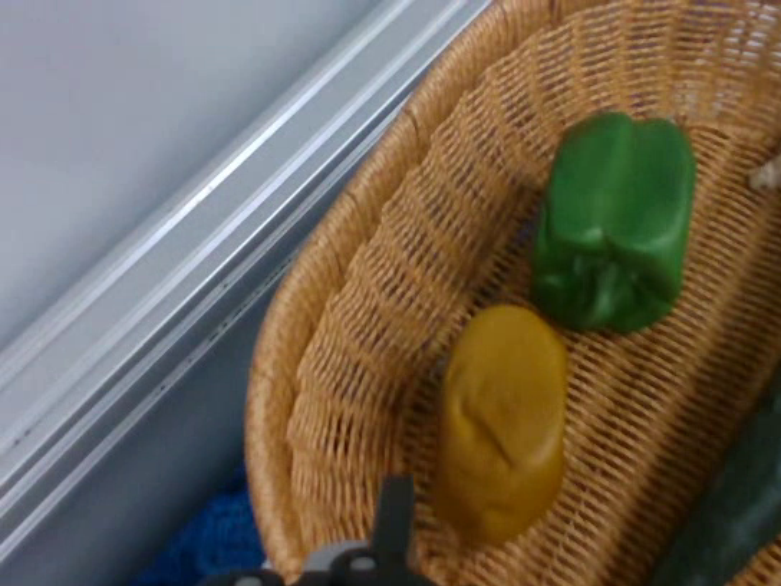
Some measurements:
Query: Please estimate the real-world length of the green pepper at pixel column 618, row 217, taking its longest visible dimension. [millimeters]
Result: 90 mm
Query: Give your best guess for how wide the yellow pepper at pixel column 498, row 420 is. [millimeters]
Result: 46 mm
Query: Need to know how long the yellow pepper at pixel column 498, row 420 is before moving on. [millimeters]
Result: 91 mm
Query: Report the depth value at the yellow pepper at pixel column 498, row 420. [millimeters]
Result: 315 mm
Query: Width across the green pepper at pixel column 618, row 217, please. [millimeters]
Result: 58 mm
Query: What is the Euclidean distance between the basket at pixel column 358, row 346 and the green pepper at pixel column 618, row 217 (millimeters)?
Result: 120 mm
